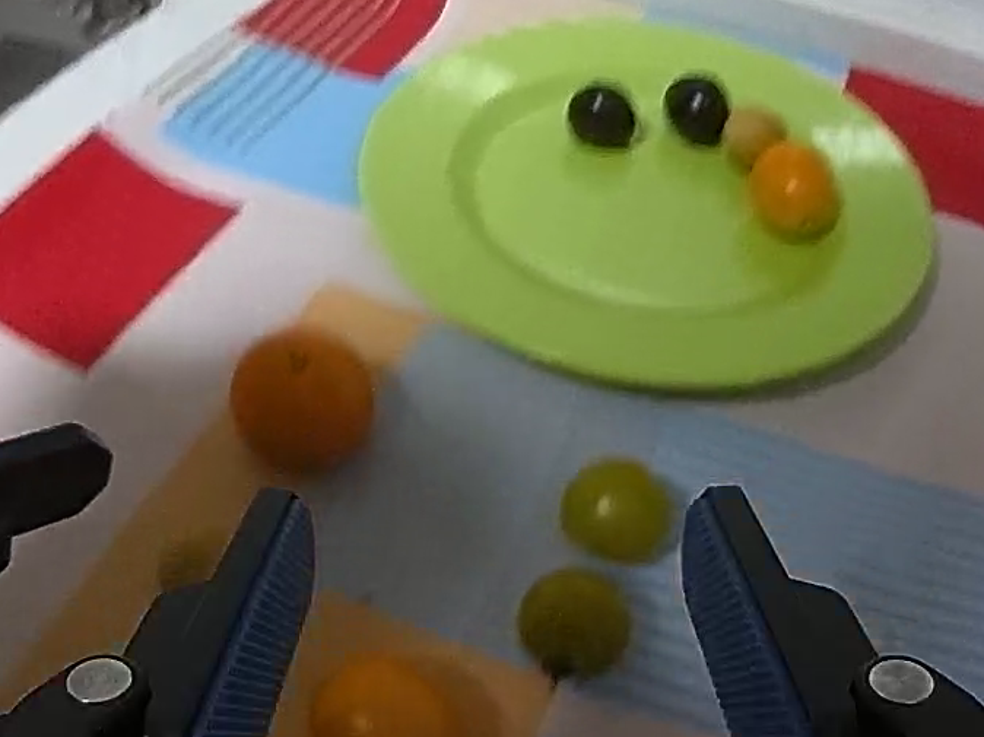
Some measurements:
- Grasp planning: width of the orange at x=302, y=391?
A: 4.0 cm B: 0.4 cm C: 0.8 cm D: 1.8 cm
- A
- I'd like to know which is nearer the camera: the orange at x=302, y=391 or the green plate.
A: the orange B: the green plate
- A
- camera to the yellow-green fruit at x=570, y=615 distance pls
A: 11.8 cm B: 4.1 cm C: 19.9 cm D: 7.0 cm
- C
